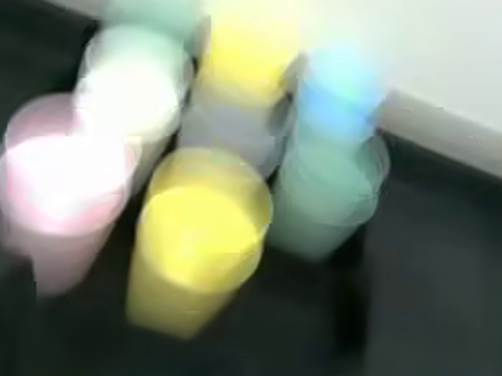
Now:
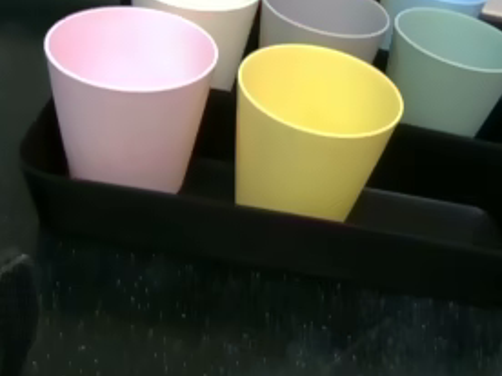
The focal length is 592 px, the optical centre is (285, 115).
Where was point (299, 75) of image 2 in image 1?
[191, 212]
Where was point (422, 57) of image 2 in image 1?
[295, 202]
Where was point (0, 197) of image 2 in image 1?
out of view
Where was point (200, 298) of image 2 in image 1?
out of view
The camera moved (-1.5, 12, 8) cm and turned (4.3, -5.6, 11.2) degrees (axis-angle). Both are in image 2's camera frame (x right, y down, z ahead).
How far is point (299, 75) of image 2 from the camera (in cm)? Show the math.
Same point in image 1: (191, 212)
Lens distortion: small
Without the rotation = (191, 212) rotated by (-4.3, 5.6, -11.2) degrees = (273, 268)
Shift in y = 268 - 75 = 193 px
Pixels from centre = 268 - 115 = 153 px
Depth = (focal length × move down - pixels from centre × move ahead) / shift = (592 × 12 - 153 × 8) / 193 = (7104 - 1224) / 193 = 5880 / 193 = 30.5 cm
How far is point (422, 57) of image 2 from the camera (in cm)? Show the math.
Same point in image 1: (295, 202)
Lens distortion: small
Without the rotation = (295, 202) rotated by (-4.3, 5.6, -11.2) degrees = (375, 239)
Shift in y = 239 - 57 = 182 px
Pixels from centre = 239 - 115 = 124 px
Depth = (focal length × move down - pixels from centre × move ahead) / shift = (592 × 12 - 124 × 8) / 182 = (7104 - 992) / 182 = 6112 / 182 = 33.6 cm
